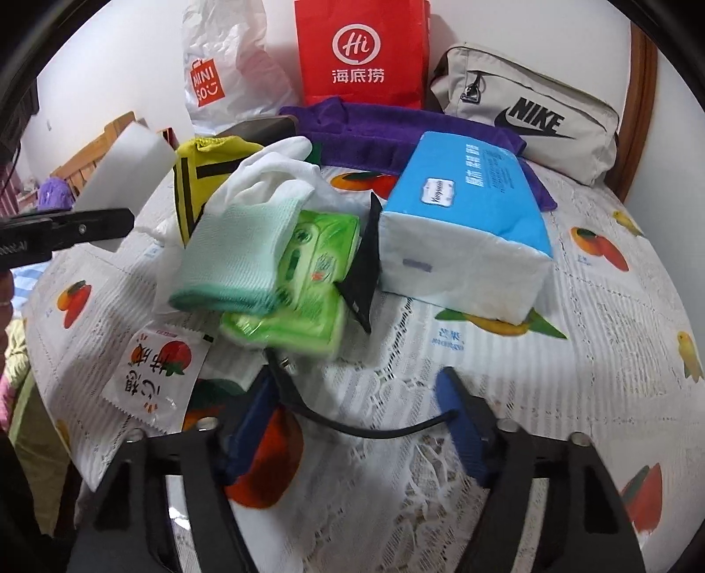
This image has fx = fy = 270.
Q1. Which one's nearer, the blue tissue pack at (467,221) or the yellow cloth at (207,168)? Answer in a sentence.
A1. Of the blue tissue pack at (467,221) and the yellow cloth at (207,168), nearest the camera position is the blue tissue pack.

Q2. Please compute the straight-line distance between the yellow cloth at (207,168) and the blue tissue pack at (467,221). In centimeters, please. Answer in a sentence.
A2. Going straight from the yellow cloth at (207,168) to the blue tissue pack at (467,221) covers 17.2 cm.

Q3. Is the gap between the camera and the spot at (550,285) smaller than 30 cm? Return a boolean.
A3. True

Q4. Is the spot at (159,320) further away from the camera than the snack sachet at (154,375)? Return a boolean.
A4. True

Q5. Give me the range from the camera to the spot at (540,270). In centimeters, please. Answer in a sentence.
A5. In camera coordinates, the spot at (540,270) has a depth of 10.8 cm.

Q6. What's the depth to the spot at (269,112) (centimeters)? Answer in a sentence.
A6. Along the camera's viewing axis, the spot at (269,112) is 40.5 cm out.

